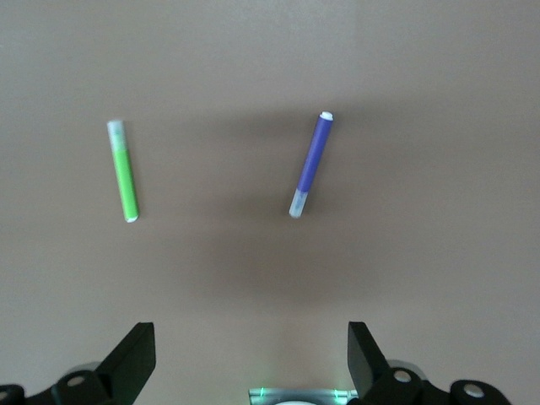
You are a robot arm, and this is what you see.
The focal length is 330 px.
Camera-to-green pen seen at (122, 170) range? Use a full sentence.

Looking through the camera, the green pen seen at (122, 170) is about 16.0 in away.

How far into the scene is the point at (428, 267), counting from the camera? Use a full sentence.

In this image, the depth of the point at (428, 267) is roughly 17.2 in.

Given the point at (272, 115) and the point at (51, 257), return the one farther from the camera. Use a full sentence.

Checking the point at (272, 115) against the point at (51, 257), the farther from the camera turns out to be the point at (51, 257).

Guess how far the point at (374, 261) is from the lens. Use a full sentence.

In camera coordinates, the point at (374, 261) has a depth of 17.4 in.

